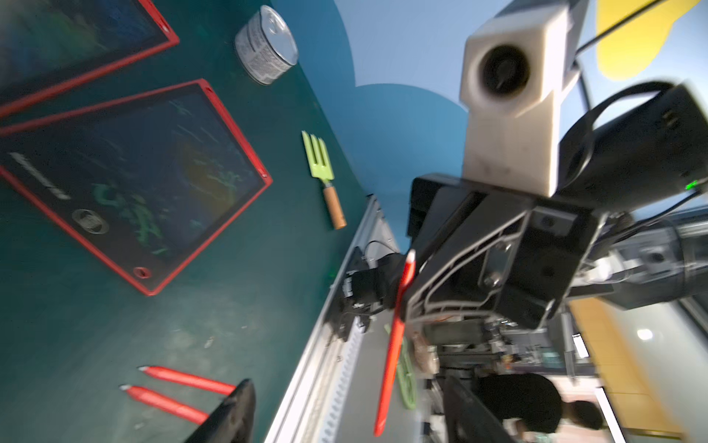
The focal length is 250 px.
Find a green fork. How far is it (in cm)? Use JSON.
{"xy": [320, 161], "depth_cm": 49.1}
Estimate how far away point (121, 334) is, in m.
0.203
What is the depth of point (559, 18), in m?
0.094
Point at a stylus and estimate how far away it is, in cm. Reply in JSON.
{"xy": [395, 345], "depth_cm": 12.6}
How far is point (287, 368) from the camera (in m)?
0.337
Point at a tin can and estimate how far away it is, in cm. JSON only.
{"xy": [266, 46], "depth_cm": 34.8}
